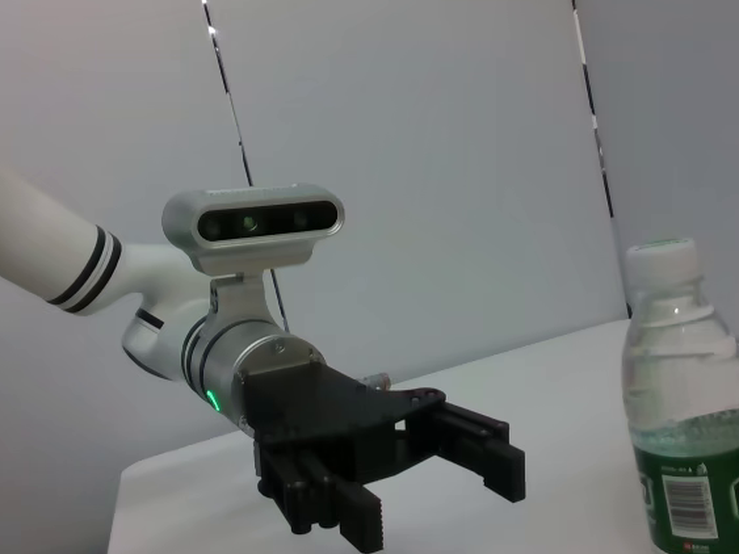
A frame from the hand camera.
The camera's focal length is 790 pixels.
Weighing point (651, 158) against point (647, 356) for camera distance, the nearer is point (647, 356).
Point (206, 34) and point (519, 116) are 0.354 meters apart.
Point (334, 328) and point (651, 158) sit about 0.384 meters from each other.
